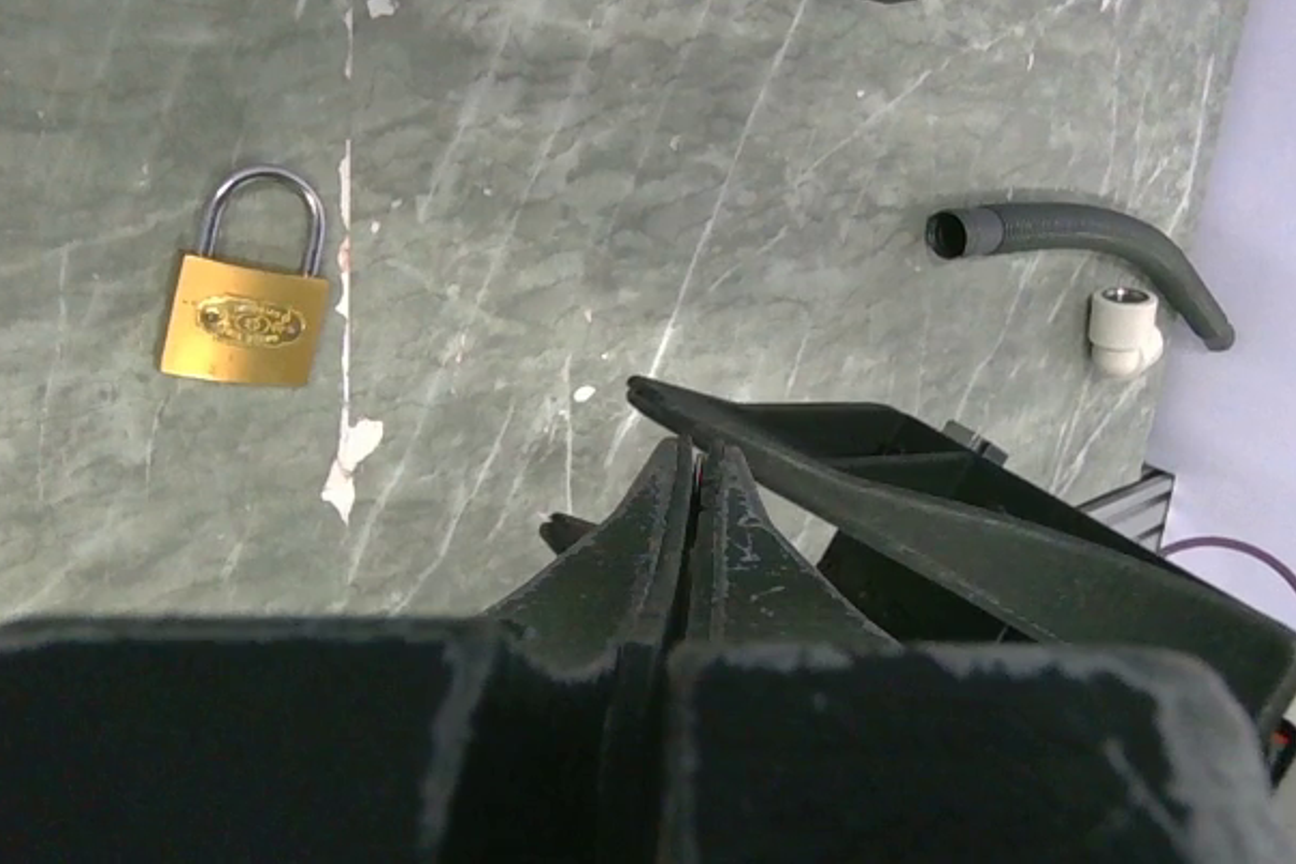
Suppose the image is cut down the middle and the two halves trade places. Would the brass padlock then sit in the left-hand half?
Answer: no
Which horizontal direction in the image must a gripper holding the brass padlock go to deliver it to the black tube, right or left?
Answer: right
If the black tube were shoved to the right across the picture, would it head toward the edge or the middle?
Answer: the edge
